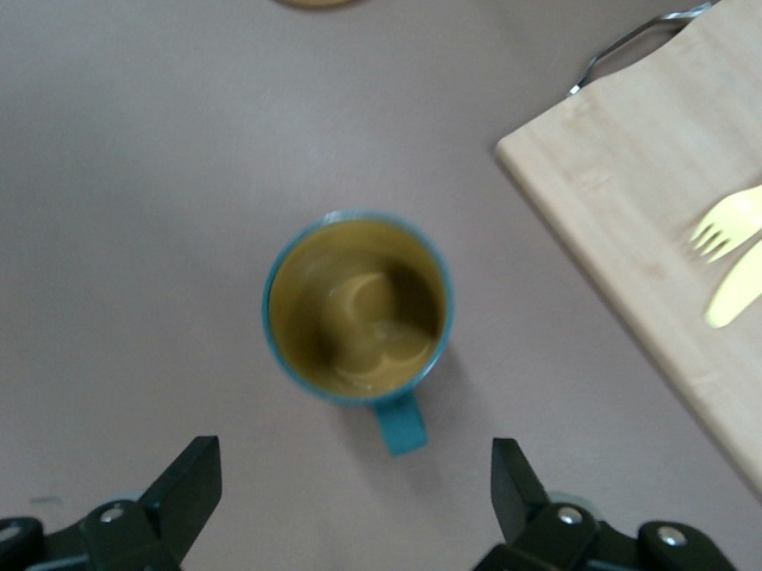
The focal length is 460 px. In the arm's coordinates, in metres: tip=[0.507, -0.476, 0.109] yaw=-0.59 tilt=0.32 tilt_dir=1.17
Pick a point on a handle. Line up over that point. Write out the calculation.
Handle: pixel (398, 415)
Going straight down, the gripper lands at: (381, 437)
Offset right in the image ≈ 0.015 m
Offset up in the image ≈ 0.016 m
Image right, in the arm's axes = (cos(yaw), sin(yaw)) = (cos(-0.59), sin(-0.59)) = (0.831, -0.556)
Image up, in the arm's axes = (-sin(yaw), cos(yaw)) = (0.556, 0.831)
Move = offset right * image right + offset up * image up = 0.015 * (0.831, -0.556) + 0.016 * (0.556, 0.831) = (0.021, 0.005) m
Goal = tip + move = (0.507, -0.476) + (0.021, 0.005) = (0.528, -0.471) m
Length of the move = sqrt(0.021^2 + 0.005^2) = 0.022 m
Lined up before the move (within 0.02 m)? 0.022 >= 0.02, so no
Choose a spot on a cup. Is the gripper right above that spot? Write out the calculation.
Cup: pixel (358, 303)
Going straight down, the gripper lands at: (381, 437)
Offset right in the image ≈ -0.013 m
Offset up in the image ≈ 0.082 m
Image right, in the arm's axes = (cos(yaw), sin(yaw)) = (cos(-0.59), sin(-0.59)) = (0.831, -0.556)
Image up, in the arm's axes = (-sin(yaw), cos(yaw)) = (0.556, 0.831)
Move = offset right * image right + offset up * image up = -0.013 * (0.831, -0.556) + 0.082 * (0.556, 0.831) = (0.035, 0.075) m
Goal = tip + move = (0.507, -0.476) + (0.035, 0.075) = (0.542, -0.401) m
Length of the move = sqrt(0.035^2 + 0.075^2) = 0.083 m
Lined up (within 0.02 m)? 0.083 >= 0.02, so no
